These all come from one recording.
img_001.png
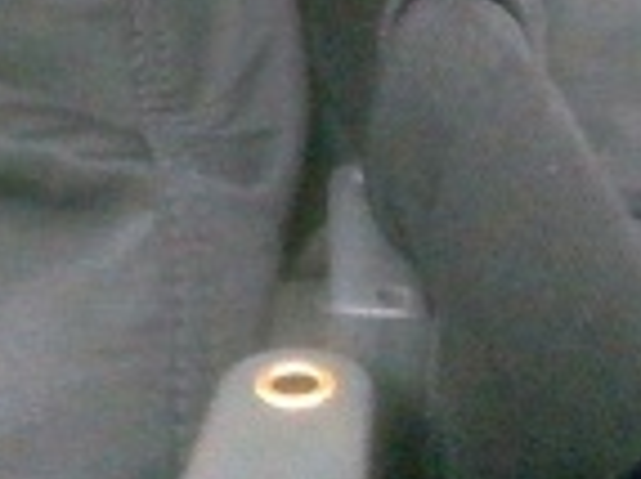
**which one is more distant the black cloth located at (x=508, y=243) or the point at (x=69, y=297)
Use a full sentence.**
Of the black cloth located at (x=508, y=243) and the point at (x=69, y=297), the one sitting further away is the point at (x=69, y=297).

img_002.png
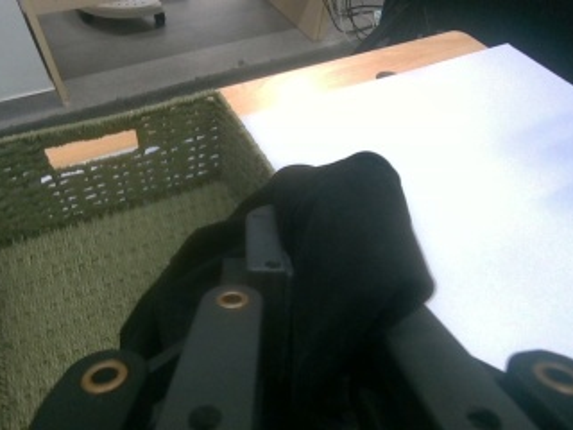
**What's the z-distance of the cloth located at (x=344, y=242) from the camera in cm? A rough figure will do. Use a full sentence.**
Judging by eye, the cloth located at (x=344, y=242) is 7 cm from the camera.

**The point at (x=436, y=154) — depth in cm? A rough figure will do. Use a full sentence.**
The point at (x=436, y=154) appears at a camera distance of 53 cm.

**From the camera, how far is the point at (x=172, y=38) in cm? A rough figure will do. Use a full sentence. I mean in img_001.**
Looking through the camera, the point at (x=172, y=38) is about 12 cm away.

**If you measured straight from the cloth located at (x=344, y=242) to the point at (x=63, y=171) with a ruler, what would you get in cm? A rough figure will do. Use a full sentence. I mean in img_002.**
Measured in 3D, the distance from the cloth located at (x=344, y=242) to the point at (x=63, y=171) is 35 cm.

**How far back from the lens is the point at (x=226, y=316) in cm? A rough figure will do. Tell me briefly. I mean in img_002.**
The scene depth at the point at (x=226, y=316) is 7 cm.

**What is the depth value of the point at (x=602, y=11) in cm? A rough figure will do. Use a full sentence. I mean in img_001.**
The point at (x=602, y=11) lies at roughly 12 cm from the camera.

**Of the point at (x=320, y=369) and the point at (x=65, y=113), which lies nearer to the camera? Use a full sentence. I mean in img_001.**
From the camera's viewpoint, the closer of the point at (x=320, y=369) and the point at (x=65, y=113) is the point at (x=320, y=369).

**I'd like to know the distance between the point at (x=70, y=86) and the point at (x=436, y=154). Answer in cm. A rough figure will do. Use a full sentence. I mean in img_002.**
The estimated distance from the point at (x=436, y=154) to the point at (x=70, y=86) is 144 cm.

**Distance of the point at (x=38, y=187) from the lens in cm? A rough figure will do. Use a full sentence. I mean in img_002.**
The distance from the camera to the point at (x=38, y=187) is 34 cm.

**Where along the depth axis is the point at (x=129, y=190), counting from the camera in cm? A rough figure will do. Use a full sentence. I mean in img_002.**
Along the camera's viewing axis, the point at (x=129, y=190) is 40 cm out.

